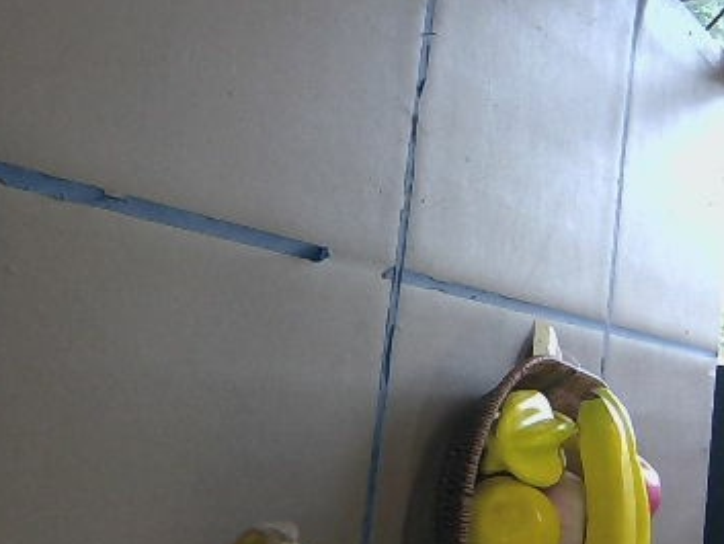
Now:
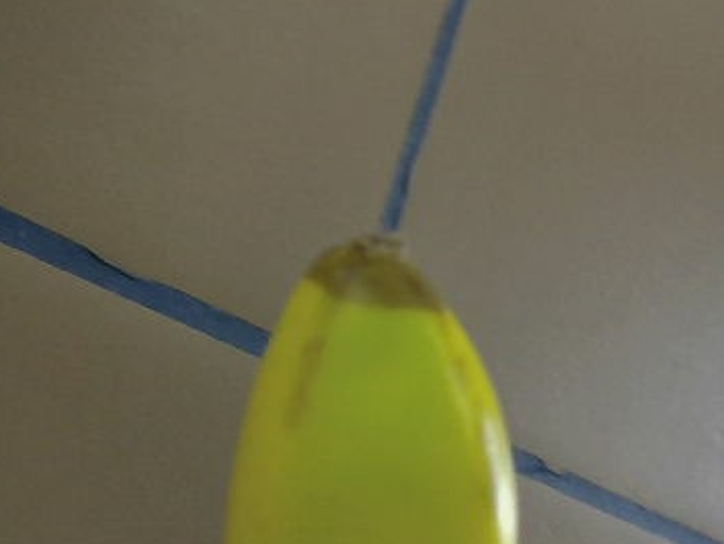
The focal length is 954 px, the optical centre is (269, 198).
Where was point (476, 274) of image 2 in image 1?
[1, 20]
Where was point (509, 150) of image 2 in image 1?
out of view
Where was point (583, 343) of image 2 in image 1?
[129, 78]
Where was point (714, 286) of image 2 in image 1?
[257, 16]
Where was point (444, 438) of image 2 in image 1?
moved
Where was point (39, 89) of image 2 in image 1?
out of view
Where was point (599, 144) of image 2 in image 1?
out of view
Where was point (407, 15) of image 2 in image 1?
out of view
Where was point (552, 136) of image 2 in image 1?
out of view
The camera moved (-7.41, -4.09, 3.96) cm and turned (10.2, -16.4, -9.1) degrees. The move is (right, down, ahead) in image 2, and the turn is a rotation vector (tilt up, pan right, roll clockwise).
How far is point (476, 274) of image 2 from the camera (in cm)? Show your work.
Same point in image 1: (1, 20)
Lens distortion: small
Corrected for the turn = (1, 20) rotated by (-10.2, 16.4, 9.1) degrees = (299, 179)
Disparity in x = 299 - 476 = -177 px
Pixels from centre = 299 - 269 = 30 px
Depth = (focal length * move right - pixels from centre * move ahead) / disparity = (954 * (-7.41) - 30 * 3.96) / (-177) = (-7069.14 - 118.8) / (-177) = -7187.94 / (-177) = 40.6 cm
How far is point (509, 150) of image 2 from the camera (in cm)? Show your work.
Same point in image 1: out of view, so can't triangulate
Estimated depth: about 41.7 cm
